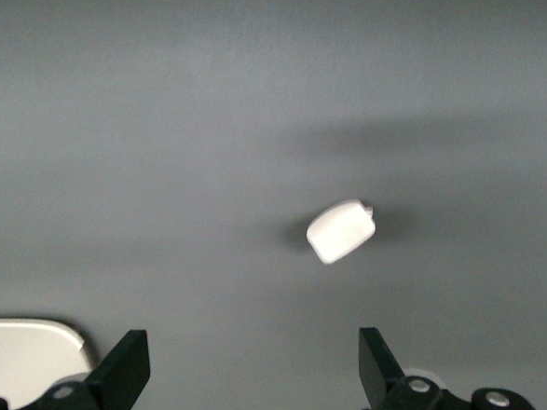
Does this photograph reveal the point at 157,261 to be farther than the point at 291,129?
Yes

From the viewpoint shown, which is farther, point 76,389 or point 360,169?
point 360,169

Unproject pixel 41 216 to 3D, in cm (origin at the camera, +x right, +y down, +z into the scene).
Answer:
(-26.3, 1.3, 40.9)

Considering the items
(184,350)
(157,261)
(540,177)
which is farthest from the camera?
(184,350)

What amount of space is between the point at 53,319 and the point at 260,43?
414 mm

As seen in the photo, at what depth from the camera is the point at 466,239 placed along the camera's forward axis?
372 millimetres

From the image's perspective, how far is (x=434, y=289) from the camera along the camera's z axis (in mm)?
394

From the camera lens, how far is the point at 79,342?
44.2 cm

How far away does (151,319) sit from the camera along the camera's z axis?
441 millimetres

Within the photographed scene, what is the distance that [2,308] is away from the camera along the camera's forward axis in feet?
1.495

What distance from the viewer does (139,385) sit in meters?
0.141

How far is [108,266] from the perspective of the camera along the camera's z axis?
1.383 feet

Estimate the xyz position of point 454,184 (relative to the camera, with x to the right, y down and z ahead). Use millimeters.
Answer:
(180, -20, 355)

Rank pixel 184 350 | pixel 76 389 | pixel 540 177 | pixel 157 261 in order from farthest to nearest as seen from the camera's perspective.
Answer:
pixel 184 350, pixel 157 261, pixel 540 177, pixel 76 389

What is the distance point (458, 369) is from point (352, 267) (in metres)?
0.191

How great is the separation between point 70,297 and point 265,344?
0.809 feet

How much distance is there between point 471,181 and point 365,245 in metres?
0.122

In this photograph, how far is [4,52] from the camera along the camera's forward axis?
1.163 ft

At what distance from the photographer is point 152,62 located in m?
0.345

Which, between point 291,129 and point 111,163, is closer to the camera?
point 291,129

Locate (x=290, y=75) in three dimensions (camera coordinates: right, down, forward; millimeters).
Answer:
(16, -119, 337)

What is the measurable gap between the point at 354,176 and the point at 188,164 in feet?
0.555

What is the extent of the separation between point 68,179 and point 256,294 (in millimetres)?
243
